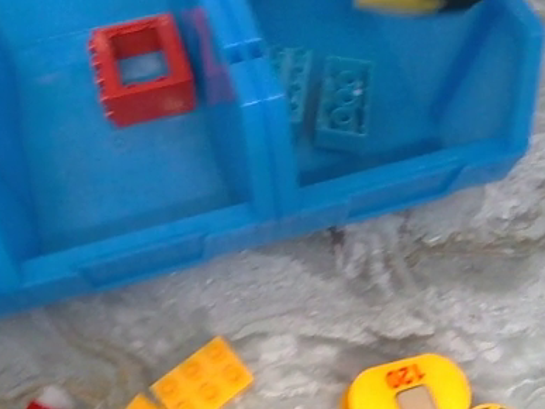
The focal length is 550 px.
Prompt: How much is the distance from the bin @ (126, 250) to the loose legos @ (200, 385)? (in cm) No need to be exact. Reply in plain English.
Response: It comes to 8 cm.

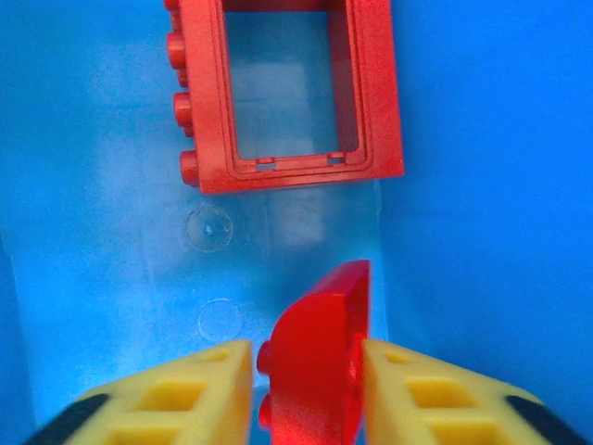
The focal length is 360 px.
Prompt: How much is the distance from the point at (14, 65) to the red brick @ (315, 371)? (in cm) No need to be exact. Reply in plain English.
Response: It comes to 13 cm.

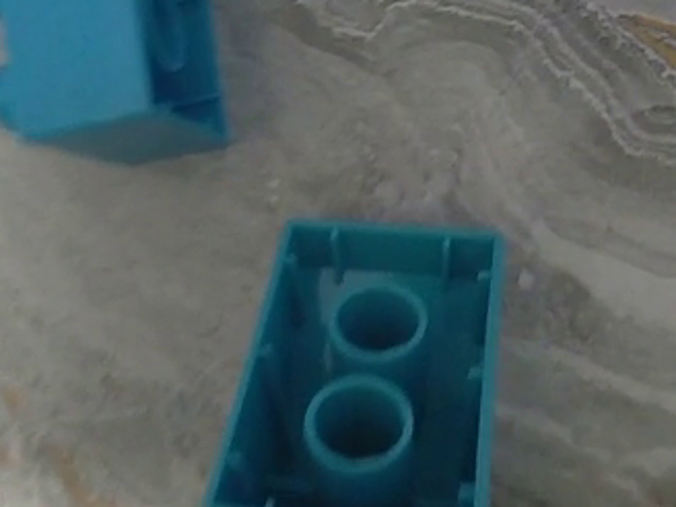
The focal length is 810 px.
Prompt: How much is the distance from the point at (147, 165) to the teal brick @ (363, 431)? (in cm) No need to be exact. Reply in plain English.
Response: It comes to 6 cm.

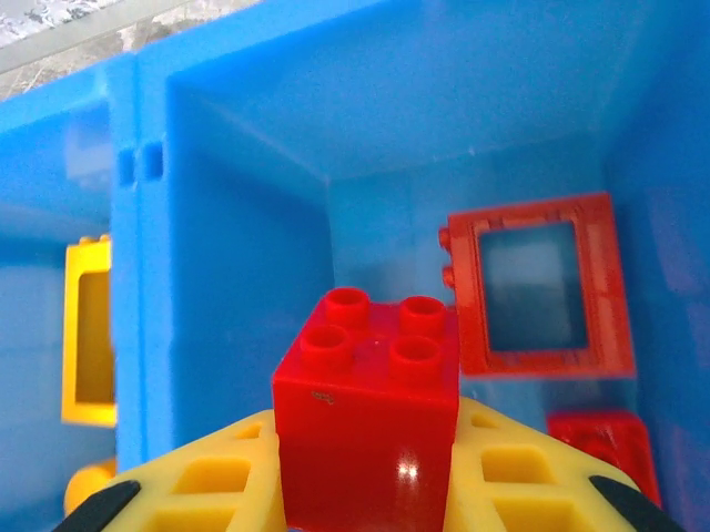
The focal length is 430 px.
Prompt: How much is the distance from the point at (353, 351) to the square red brick @ (366, 388)? (in cm) No need to be exact. Reply in plain English.
Response: It comes to 1 cm.

